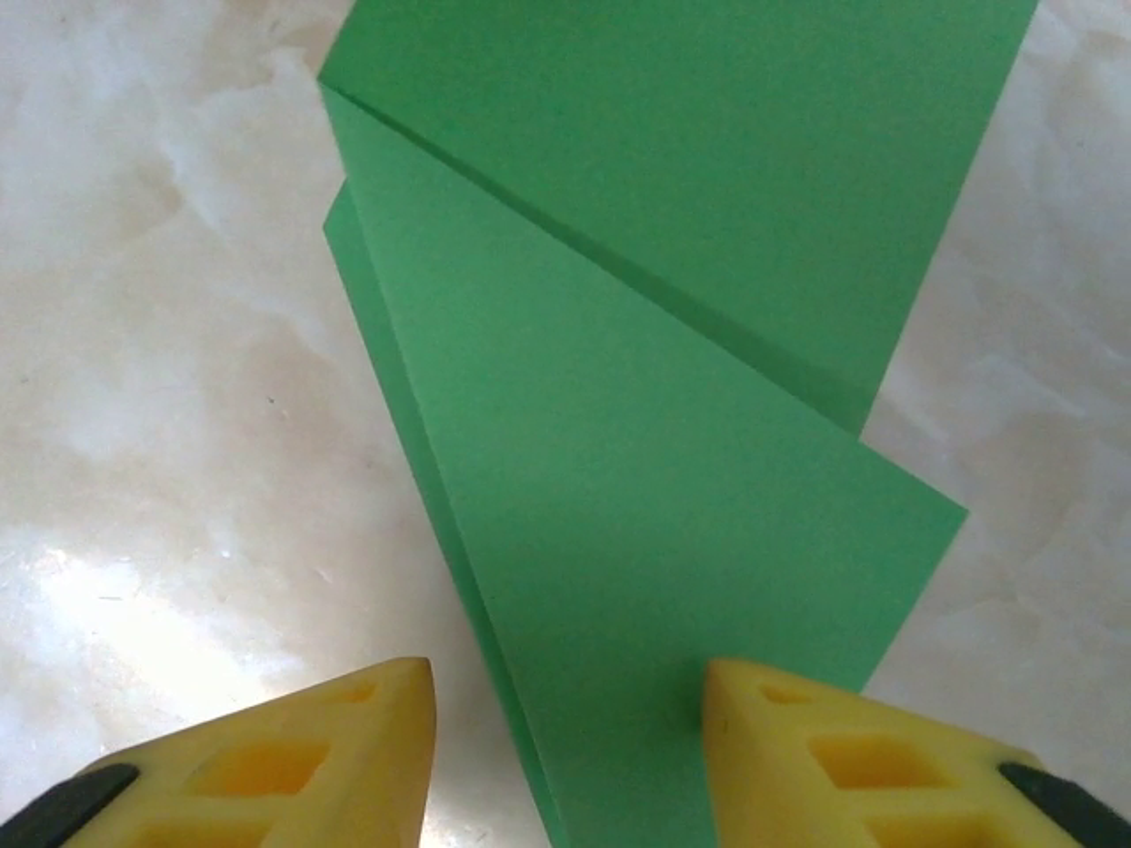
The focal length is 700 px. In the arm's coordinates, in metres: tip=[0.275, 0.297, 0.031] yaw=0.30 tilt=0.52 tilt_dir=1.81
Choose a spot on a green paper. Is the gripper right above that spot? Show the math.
Green paper: at (755, 159)
Where the gripper would land: (568, 678)
Gap right in the picture ~ 0.031 m
Gap up in the picture ~ 0.080 m
Picture right, in the arm's axes = (cos(yaw), sin(yaw)) = (cos(0.30), sin(0.30)) = (0.955, 0.296)
Picture up, in the arm's axes = (-sin(yaw), cos(yaw)) = (-0.296, 0.955)
Move = gap right * picture right + gap up * picture up = 0.031 * (0.955, 0.296) + 0.080 * (-0.296, 0.955) = (0.006, 0.086) m
Goal = tip + move = (0.275, 0.297) + (0.006, 0.086) = (0.281, 0.383) m
Length of the move = sqrt(0.006**2 + 0.086**2) = 0.086 m
Lined up (within 0.02 m)? 0.086 >= 0.02, so no
